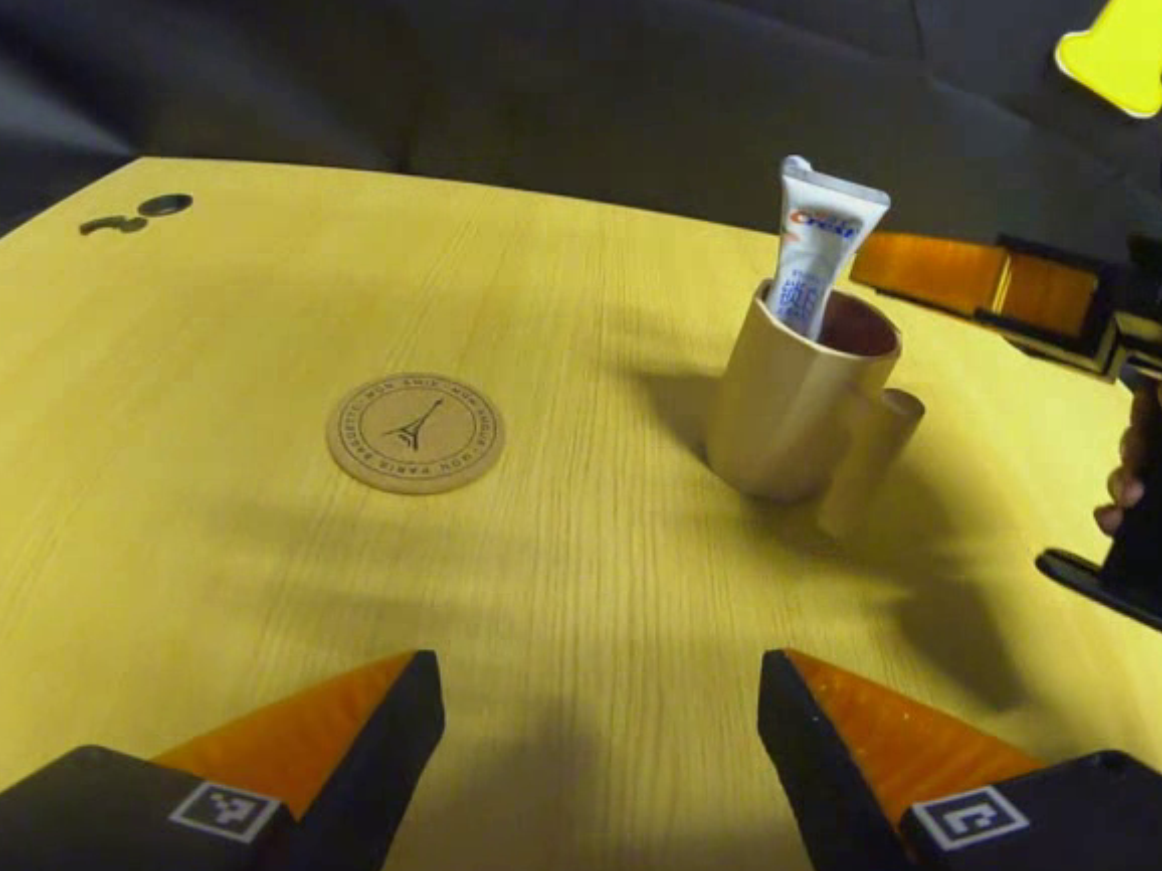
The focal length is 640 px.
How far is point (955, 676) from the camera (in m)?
0.24
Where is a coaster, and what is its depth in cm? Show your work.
Location: (415, 433)
Edges: (328, 433), (503, 433)
Apparent span = 503 - 328 = 175 px
Actual span ≈ 9.1 cm
Depth = focal length × actual span / apparent span = 640 × 9.1 / 175 = 33.3 cm
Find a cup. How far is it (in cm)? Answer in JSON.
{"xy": [801, 399], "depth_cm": 28.3}
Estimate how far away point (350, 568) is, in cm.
24.3
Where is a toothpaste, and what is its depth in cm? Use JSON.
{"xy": [817, 248], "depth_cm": 27.5}
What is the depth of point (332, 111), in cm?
51.6
